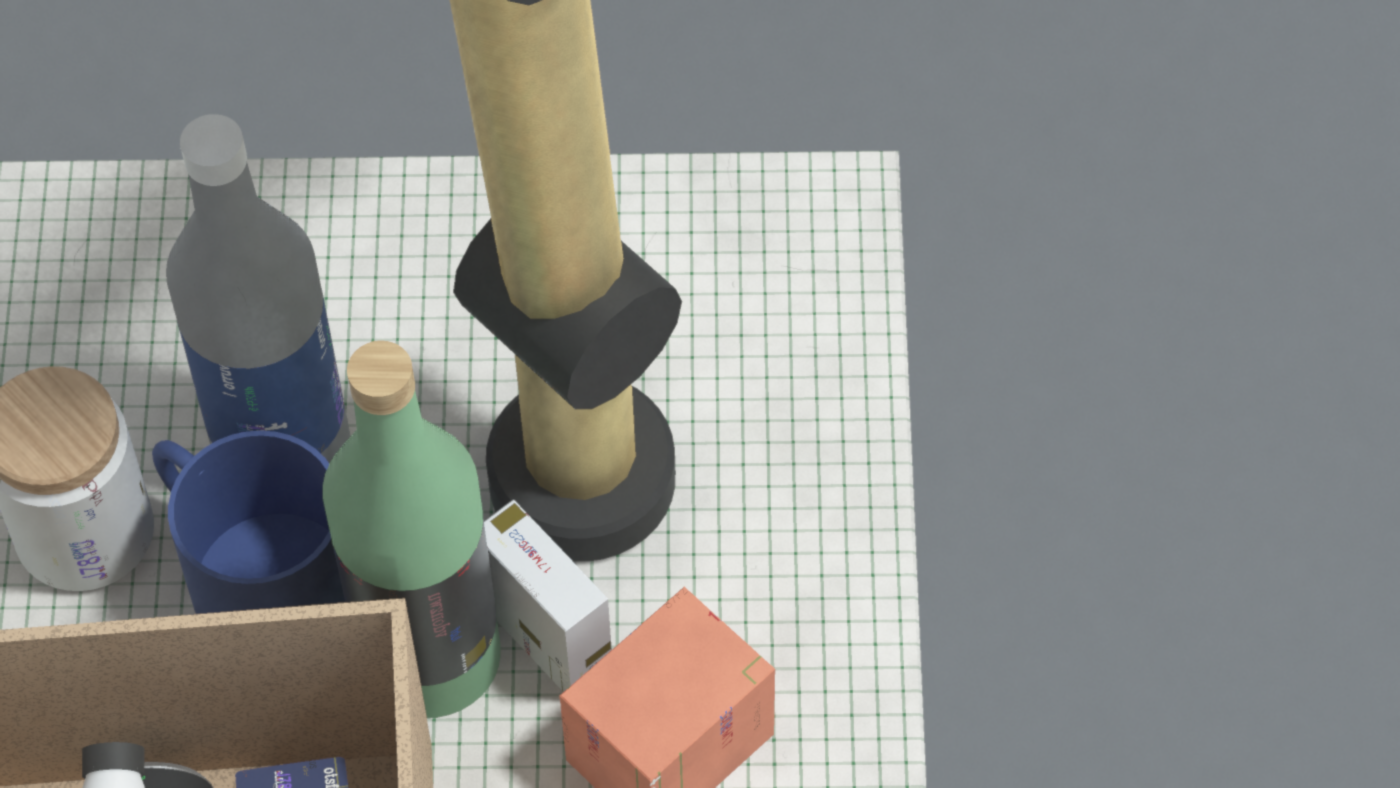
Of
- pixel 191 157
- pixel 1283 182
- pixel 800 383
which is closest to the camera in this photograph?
pixel 191 157

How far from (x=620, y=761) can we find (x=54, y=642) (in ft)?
0.945

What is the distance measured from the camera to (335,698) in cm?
177.7

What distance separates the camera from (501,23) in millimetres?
1492

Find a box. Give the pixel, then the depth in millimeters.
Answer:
(670,704), 1770 millimeters

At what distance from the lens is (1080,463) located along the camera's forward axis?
2969mm

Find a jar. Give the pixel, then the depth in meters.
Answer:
(70,480), 1.795 meters

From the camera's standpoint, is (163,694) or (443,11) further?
(443,11)

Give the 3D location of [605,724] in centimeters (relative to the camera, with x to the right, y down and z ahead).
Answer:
(-4.7, 16.6, 176.4)

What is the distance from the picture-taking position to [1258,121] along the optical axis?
3142mm

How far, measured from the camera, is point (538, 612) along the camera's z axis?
1.806 meters

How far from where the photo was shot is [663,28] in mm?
3200

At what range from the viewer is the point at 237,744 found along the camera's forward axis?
181.5 cm

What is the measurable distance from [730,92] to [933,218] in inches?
8.83

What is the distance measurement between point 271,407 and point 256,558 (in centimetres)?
11.1

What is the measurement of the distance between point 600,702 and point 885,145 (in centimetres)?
143.0

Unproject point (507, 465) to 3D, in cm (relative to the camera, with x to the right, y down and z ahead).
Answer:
(-10.4, 3.9, 189.3)

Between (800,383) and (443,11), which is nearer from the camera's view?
(800,383)

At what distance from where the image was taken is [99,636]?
1696 mm
